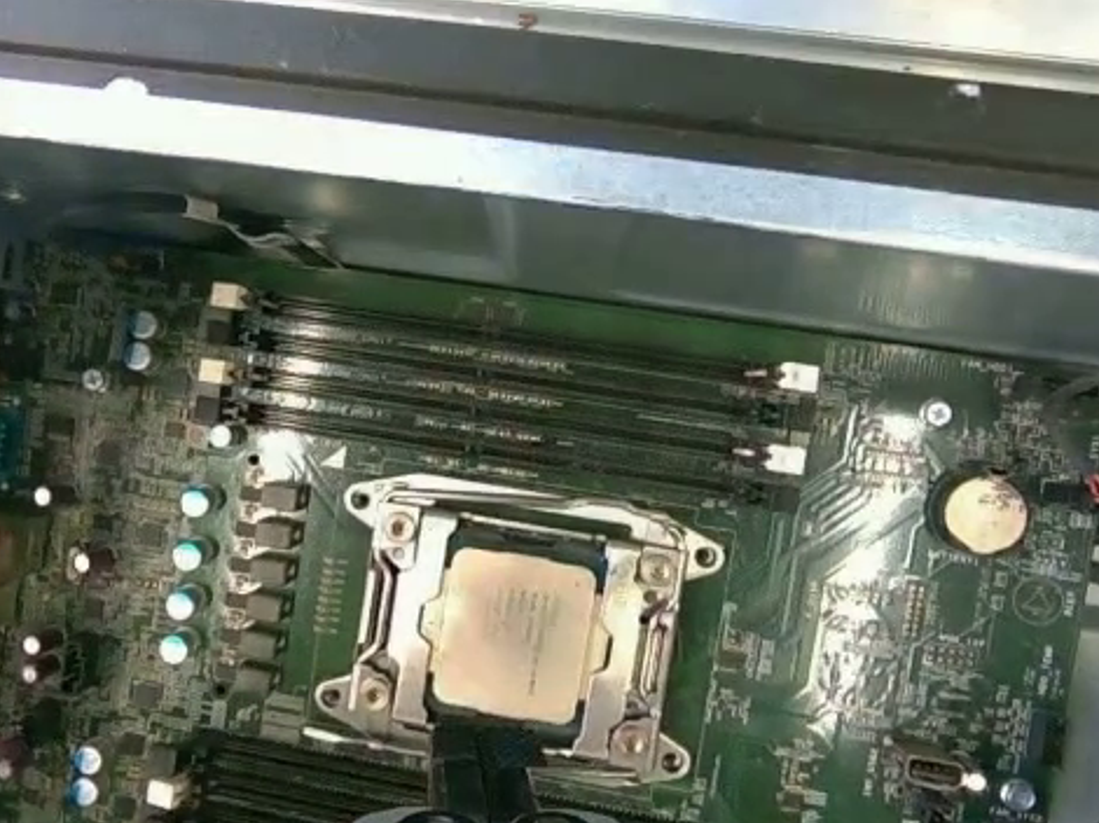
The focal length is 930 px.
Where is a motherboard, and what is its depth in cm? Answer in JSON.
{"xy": [761, 569], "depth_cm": 24.8}
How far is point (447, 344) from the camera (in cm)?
25.6
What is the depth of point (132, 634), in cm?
26.9
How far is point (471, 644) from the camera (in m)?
0.249
